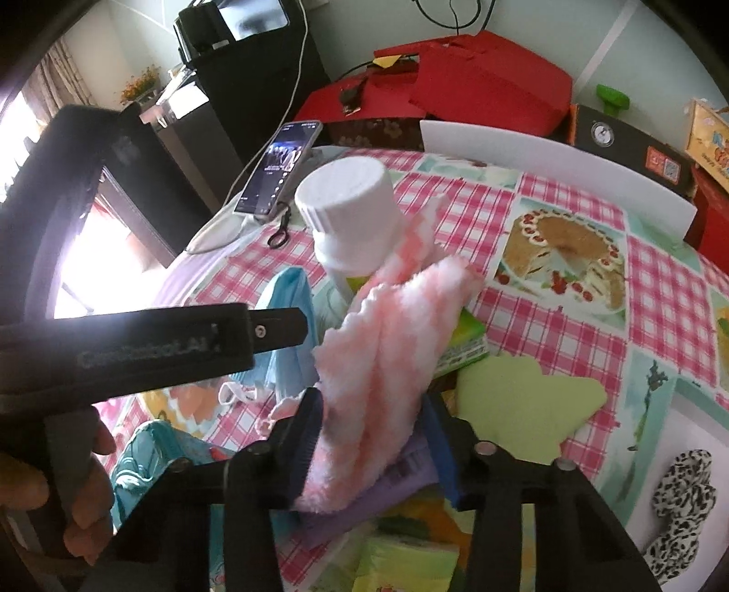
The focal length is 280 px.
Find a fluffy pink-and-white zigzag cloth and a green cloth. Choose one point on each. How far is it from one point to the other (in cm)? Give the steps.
Fluffy pink-and-white zigzag cloth: pixel (376, 364), depth ≈ 11.6 cm
Green cloth: pixel (517, 408), depth ≈ 12.9 cm
Offset across the image ≈ 8.1 cm
Depth offset = 12.9 - 11.6 = 1.3 cm
Total distance = √(offset across the image² + depth offset²) = √(8.1² + 1.3²) = 8.2 cm
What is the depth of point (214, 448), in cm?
12.9
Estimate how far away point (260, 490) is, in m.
0.060
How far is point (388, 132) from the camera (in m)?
0.479
